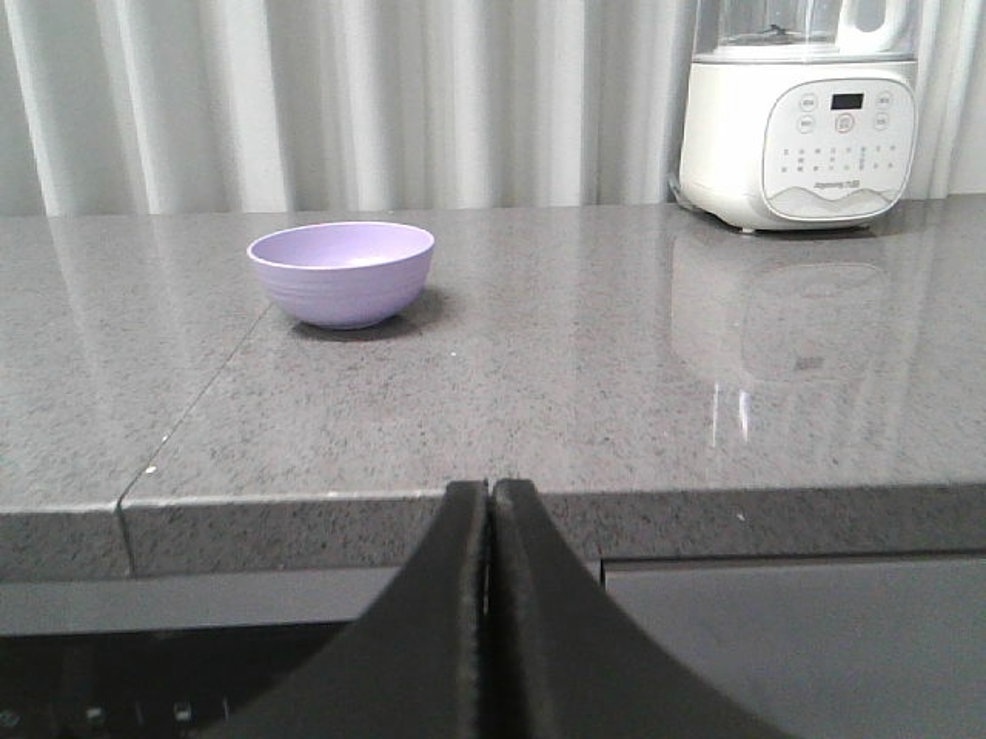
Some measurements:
the bowl forward offset from fingertips along the gripper's axis: 0.380 m
the bowl left or right of hand: left
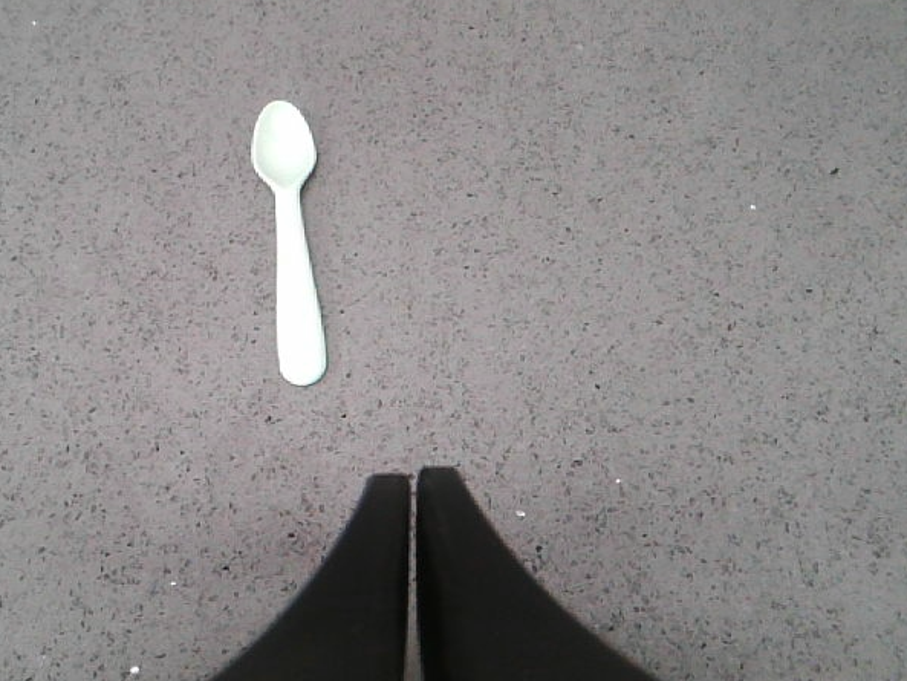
the spoon forward offset from fingertips along the gripper's axis: 0.293 m
the spoon left or right of hand: left
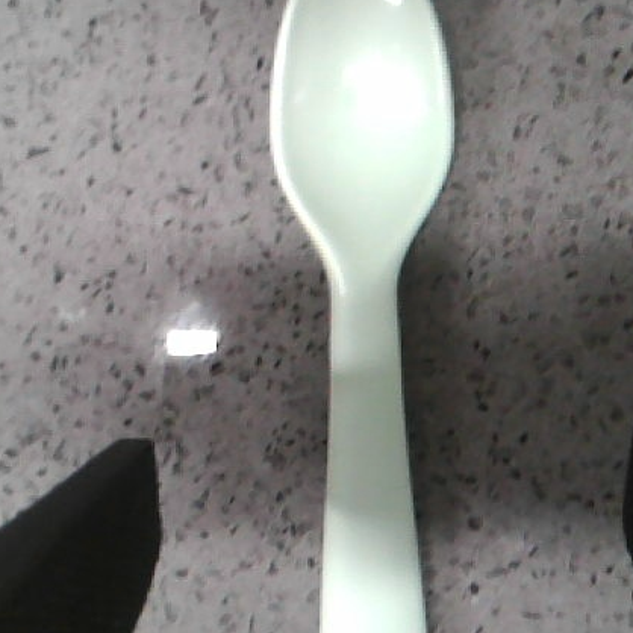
the spoon forward offset from fingertips along the gripper's axis: 0.033 m
